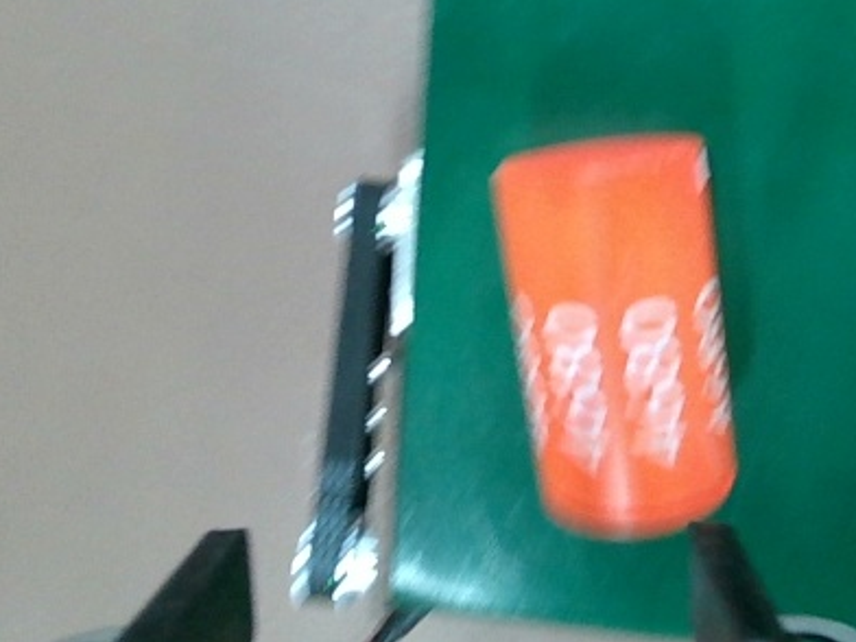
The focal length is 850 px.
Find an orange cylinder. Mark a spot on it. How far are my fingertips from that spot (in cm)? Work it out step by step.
Where the fingertips would meet: at (475, 554), depth: about 16.4 cm
Orange cylinder: at (605, 236), depth: about 17.3 cm
Ahead = object depth - fingertip depth = 17.3 - 16.4 = 0.9 cm
Right of the fingertips: about 2.6 cm
Down from the fingertips: about -6.2 cm
Distance = sqrt(ahead^2 + right^2 + down^2) = sqrt(0.9^2 + 2.6^2 + (-6.2)^2) = 6.8 cm
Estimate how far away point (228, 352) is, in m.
0.300
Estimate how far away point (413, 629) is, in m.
0.319
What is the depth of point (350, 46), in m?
0.274
